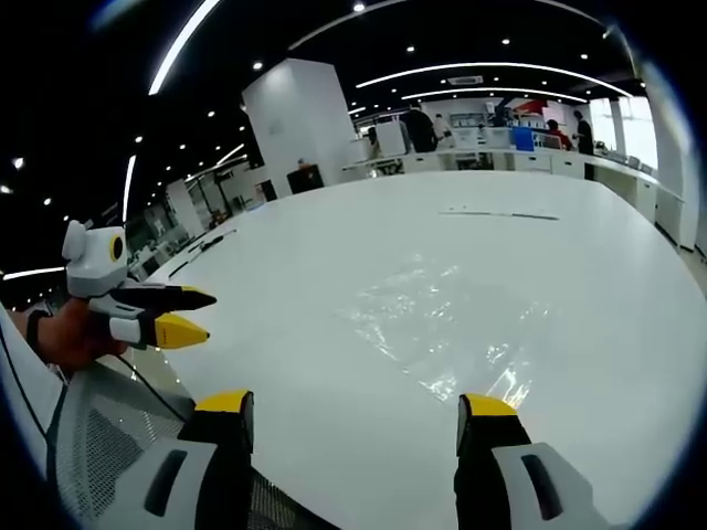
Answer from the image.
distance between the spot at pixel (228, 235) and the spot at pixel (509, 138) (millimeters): 2382
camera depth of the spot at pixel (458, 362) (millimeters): 196
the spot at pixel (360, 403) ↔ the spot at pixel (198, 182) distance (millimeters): 5766
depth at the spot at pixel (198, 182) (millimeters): 4092
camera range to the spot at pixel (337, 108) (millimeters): 2109
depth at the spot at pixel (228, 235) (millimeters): 1010
